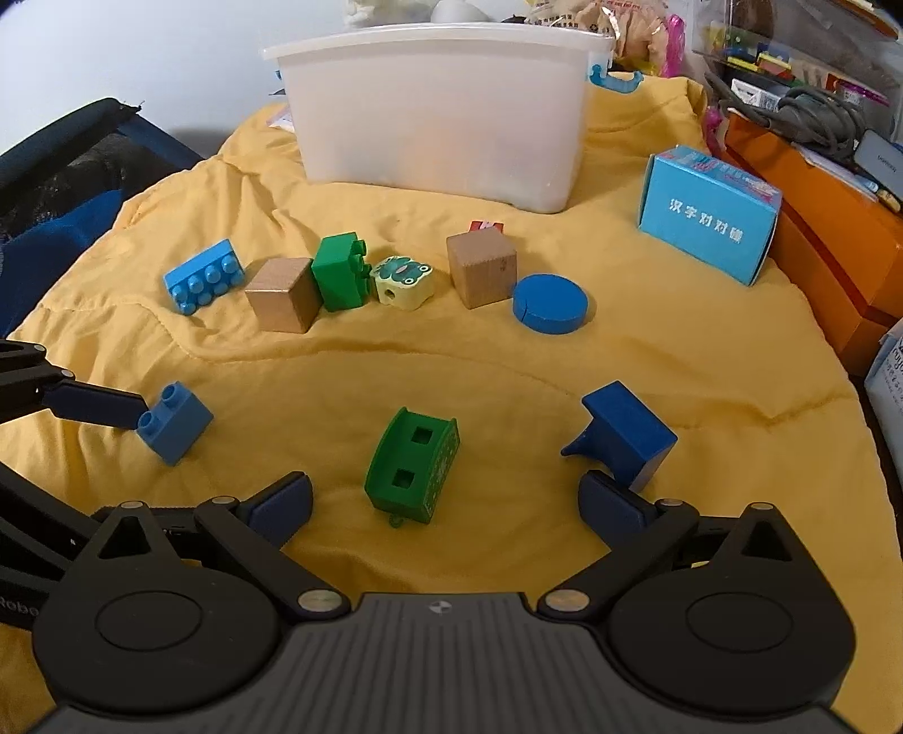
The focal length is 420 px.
- Next: overall length of the green toy carriage. Measure in m.
- 0.039 m.
- I need the width of the green toy carriage. Measure in m.
- 0.026 m.
- Work out how far the green toy carriage is from the camera's viewpoint. Measure in m.
- 0.140 m.
- Distance of the dark blue block from the lens in m?
- 0.122 m.
- Can you tell how far the white bin is from the camera in m?
- 0.271 m.
